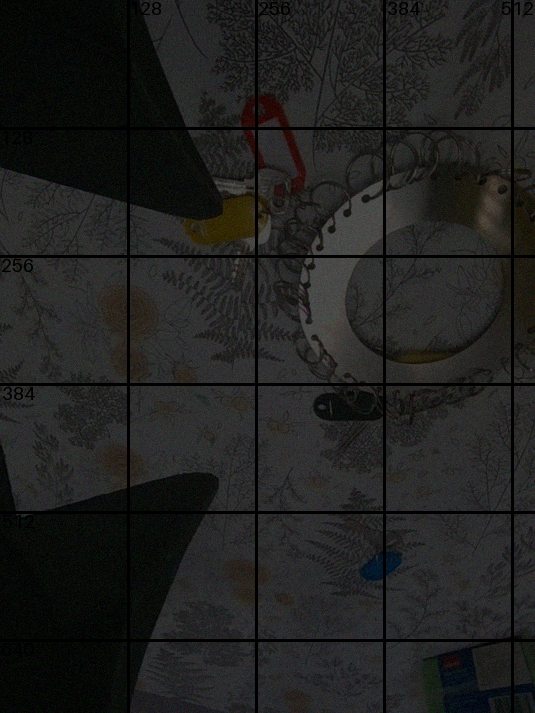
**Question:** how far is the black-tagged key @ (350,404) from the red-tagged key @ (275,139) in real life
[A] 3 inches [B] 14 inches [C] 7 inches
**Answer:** C

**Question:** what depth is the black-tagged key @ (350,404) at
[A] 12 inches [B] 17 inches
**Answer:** A

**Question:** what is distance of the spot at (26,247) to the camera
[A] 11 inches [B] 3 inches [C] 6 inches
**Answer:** A

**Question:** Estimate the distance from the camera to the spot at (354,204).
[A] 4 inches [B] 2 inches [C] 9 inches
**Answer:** C

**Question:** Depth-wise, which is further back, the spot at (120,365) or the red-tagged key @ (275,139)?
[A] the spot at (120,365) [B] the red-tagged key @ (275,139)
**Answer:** A

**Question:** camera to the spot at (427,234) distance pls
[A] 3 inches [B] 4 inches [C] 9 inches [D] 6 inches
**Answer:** C

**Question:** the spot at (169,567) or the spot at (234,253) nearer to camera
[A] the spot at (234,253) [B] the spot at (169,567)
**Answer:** B

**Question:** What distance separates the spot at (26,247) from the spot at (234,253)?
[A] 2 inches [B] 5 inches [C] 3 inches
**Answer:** B

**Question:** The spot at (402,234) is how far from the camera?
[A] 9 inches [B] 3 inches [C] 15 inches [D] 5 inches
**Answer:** A

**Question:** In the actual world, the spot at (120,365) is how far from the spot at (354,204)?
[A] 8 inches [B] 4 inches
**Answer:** A

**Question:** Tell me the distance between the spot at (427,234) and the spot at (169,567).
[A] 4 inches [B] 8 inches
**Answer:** B

